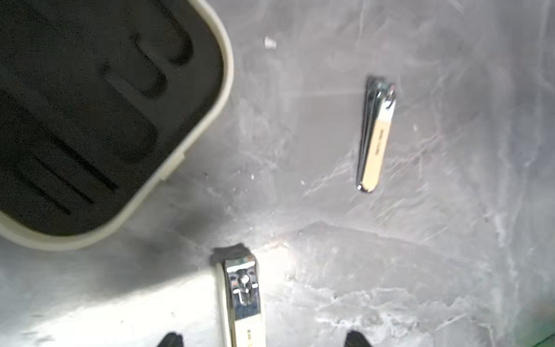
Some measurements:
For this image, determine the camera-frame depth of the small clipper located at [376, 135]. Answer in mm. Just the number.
172
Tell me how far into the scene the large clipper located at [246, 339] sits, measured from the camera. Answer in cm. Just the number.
14.8
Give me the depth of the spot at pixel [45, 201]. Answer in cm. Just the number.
11.1
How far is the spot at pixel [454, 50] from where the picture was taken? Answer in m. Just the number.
0.195
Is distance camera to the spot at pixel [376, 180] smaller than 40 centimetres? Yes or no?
Yes.
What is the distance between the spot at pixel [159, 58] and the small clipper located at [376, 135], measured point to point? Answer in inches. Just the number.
4.5
